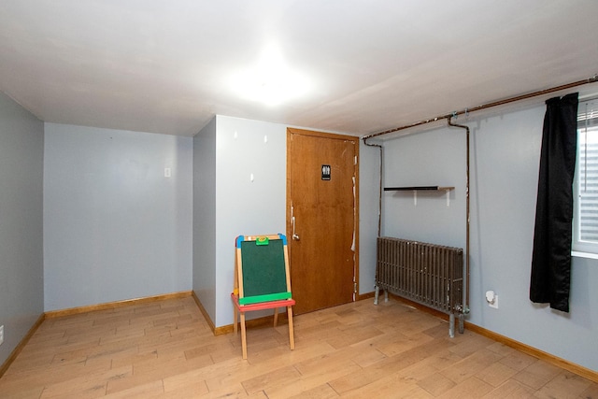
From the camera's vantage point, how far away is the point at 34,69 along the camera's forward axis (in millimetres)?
1851

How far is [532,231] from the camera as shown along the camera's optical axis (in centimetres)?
254

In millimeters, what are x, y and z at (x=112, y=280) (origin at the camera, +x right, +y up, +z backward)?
(-2405, -1049, -3674)

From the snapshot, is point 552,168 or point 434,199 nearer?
point 552,168

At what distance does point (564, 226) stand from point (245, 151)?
2928 millimetres

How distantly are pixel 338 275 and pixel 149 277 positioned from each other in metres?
2.56

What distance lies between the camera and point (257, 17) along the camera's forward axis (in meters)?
1.33

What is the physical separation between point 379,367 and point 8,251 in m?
3.26

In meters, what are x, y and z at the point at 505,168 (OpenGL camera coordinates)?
(1.98, 0.30, -2.73)

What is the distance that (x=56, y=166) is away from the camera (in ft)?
11.1

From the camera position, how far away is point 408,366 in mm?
2396

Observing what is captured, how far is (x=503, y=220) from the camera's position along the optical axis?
2762 mm

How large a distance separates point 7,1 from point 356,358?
312 centimetres

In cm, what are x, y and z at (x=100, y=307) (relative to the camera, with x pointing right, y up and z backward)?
(-251, -137, -360)

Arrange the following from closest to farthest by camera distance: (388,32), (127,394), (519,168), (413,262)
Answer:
(388,32), (127,394), (519,168), (413,262)

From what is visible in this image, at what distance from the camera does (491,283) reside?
2.85 meters

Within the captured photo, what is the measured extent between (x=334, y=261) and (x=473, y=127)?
86.6 inches

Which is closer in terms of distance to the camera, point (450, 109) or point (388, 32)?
point (388, 32)

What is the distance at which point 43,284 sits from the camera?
3301mm

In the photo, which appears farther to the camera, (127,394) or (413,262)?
(413,262)

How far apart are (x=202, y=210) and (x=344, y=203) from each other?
1831 millimetres

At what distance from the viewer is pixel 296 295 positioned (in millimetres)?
3451

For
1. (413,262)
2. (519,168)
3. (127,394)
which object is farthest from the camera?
(413,262)
